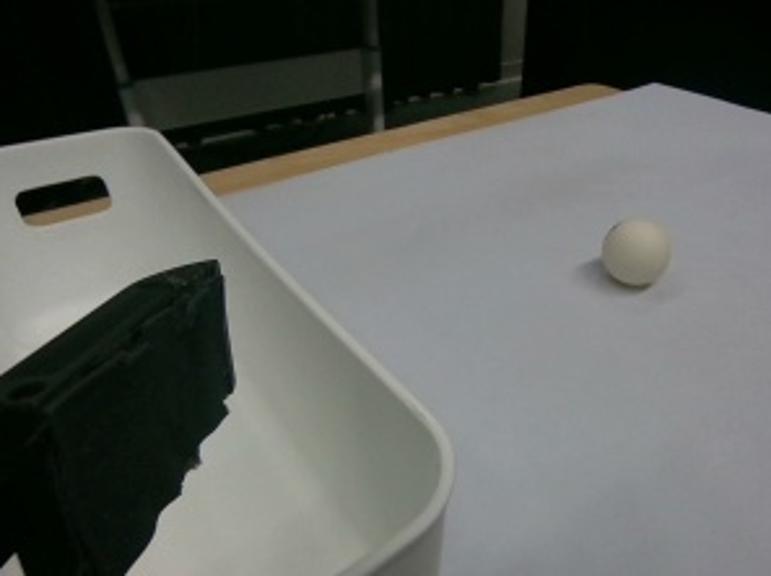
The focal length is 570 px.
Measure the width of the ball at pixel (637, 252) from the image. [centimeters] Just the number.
4.0

